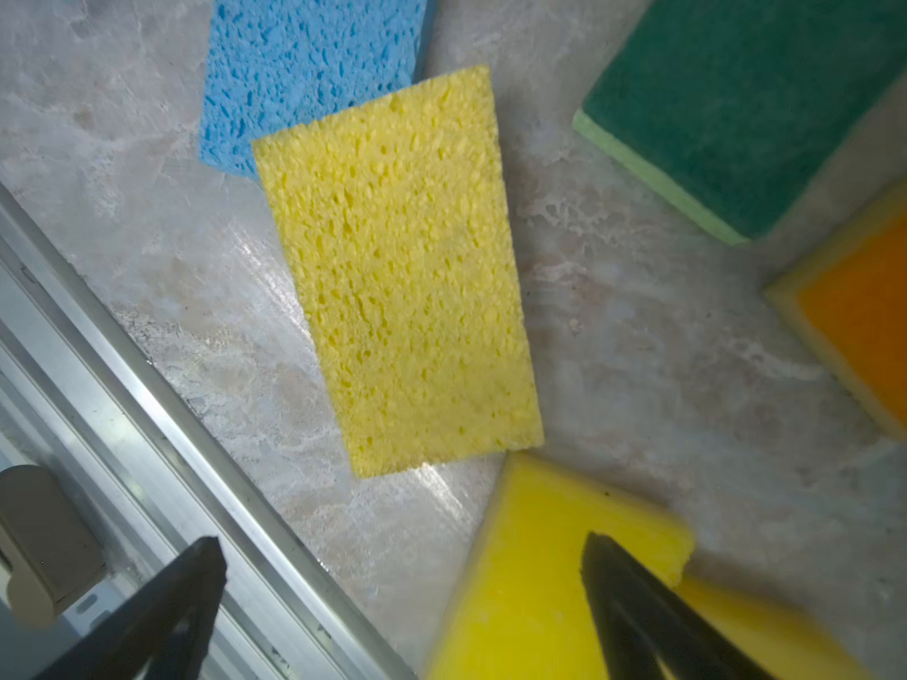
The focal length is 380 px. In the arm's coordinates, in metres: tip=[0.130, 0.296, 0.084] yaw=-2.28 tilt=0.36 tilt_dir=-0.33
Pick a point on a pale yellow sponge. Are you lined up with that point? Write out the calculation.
Pale yellow sponge: pixel (380, 180)
Spot straight below the gripper: (418, 457)
Offset right in the picture: about -0.011 m
Offset up in the picture: about 0.094 m
Picture right, in the arm's axes = (cos(yaw), sin(yaw)) = (cos(-2.28), sin(-2.28)) = (-0.651, -0.759)
Picture up, in the arm's axes = (-sin(yaw), cos(yaw)) = (0.759, -0.651)
Move = offset right * picture right + offset up * picture up = -0.011 * (-0.651, -0.759) + 0.094 * (0.759, -0.651) = (0.079, -0.053) m
Target = tip + move = (0.130, 0.296) + (0.079, -0.053) = (0.209, 0.243) m
Distance to move = sqrt(0.079^2 + (-0.053)^2) = 0.095 m
Lined up (within 0.02 m)? 0.095 >= 0.02, so no
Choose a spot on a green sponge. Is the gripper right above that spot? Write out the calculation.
Green sponge: pixel (735, 90)
Spot straight below the gripper: (418, 457)
Offset right in the picture: about 0.095 m
Offset up in the picture: about 0.117 m
Picture right, in the arm's axes = (cos(yaw), sin(yaw)) = (cos(-2.28), sin(-2.28)) = (-0.651, -0.759)
Picture up, in the arm's axes = (-sin(yaw), cos(yaw)) = (0.759, -0.651)
Move = offset right * picture right + offset up * picture up = 0.095 * (-0.651, -0.759) + 0.117 * (0.759, -0.651) = (0.027, -0.148) m
Target = tip + move = (0.130, 0.296) + (0.027, -0.148) = (0.157, 0.148) m
Distance to move = sqrt(0.027^2 + (-0.148)^2) = 0.150 m
Lined up (within 0.02 m)? 0.150 >= 0.02, so no
